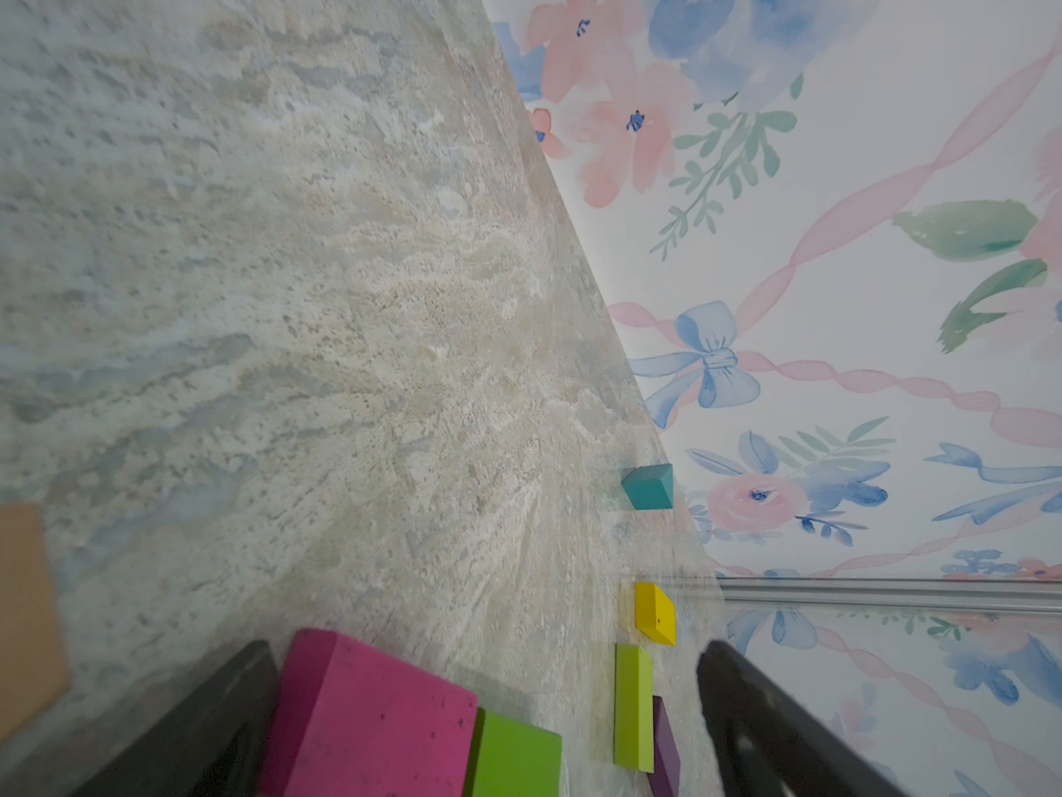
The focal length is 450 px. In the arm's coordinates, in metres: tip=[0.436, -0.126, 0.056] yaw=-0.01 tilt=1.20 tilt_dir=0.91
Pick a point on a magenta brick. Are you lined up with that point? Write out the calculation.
Magenta brick: pixel (372, 717)
Going straight down, the gripper lands at: (390, 649)
Gap right in the image ≈ -0.005 m
Gap up in the image ≈ -0.013 m
Image right, in the arm's axes = (cos(yaw), sin(yaw)) = (cos(-0.01), sin(-0.01)) = (1.000, -0.010)
Image up, in the arm's axes = (-sin(yaw), cos(yaw)) = (0.010, 1.000)
Move = gap right × image right + gap up × image up = -0.005 × (1.000, -0.010) + (-0.013) × (0.010, 1.000) = (-0.005, -0.013) m
New position = tip + move = (0.436, -0.126) + (-0.005, -0.013) = (0.431, -0.139) m
Length of the move = √((-0.005)² + (-0.013)²) = 0.014 m
Lined up (within 0.02 m)? 0.014 < 0.02, so yes
